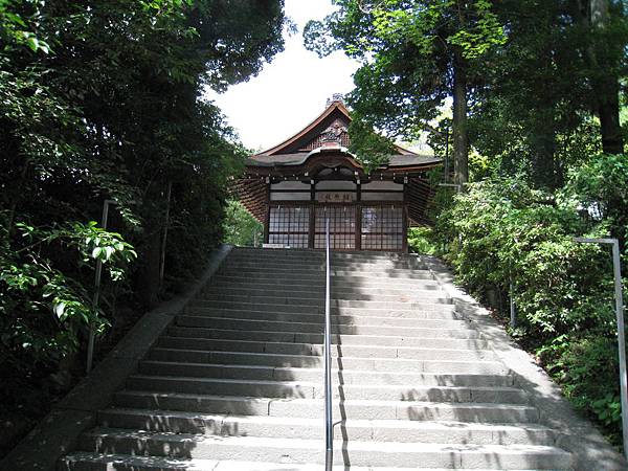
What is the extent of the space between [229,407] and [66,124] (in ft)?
9.22

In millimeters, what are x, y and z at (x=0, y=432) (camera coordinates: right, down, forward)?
(-2573, 1619, 3525)

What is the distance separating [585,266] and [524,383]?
1403mm

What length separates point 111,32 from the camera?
135 inches

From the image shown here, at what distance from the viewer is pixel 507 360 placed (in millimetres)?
4871

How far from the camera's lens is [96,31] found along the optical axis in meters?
3.26

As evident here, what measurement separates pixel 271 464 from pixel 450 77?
26.1ft

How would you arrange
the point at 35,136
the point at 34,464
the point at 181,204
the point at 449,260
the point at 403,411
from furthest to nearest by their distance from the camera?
the point at 449,260 > the point at 181,204 > the point at 403,411 > the point at 34,464 > the point at 35,136

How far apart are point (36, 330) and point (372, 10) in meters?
7.21

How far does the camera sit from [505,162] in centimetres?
785

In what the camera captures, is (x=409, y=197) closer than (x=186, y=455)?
No

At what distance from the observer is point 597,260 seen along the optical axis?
15.2 ft

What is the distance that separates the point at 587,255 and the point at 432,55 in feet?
17.4

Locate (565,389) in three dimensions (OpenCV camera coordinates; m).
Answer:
(2.48, 1.52, 4.23)

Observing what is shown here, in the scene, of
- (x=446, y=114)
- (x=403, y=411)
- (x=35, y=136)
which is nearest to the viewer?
(x=35, y=136)

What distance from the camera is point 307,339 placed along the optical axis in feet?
17.7

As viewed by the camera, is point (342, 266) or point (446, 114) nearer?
point (342, 266)

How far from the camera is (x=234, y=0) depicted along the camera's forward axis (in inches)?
287

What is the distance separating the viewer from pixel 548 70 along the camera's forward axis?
6480 millimetres

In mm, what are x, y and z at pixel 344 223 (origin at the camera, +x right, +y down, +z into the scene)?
(919, -358, 12781)

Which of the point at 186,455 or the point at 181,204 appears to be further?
the point at 181,204

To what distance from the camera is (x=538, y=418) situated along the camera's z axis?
4.03 meters

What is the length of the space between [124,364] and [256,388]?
59.4 inches
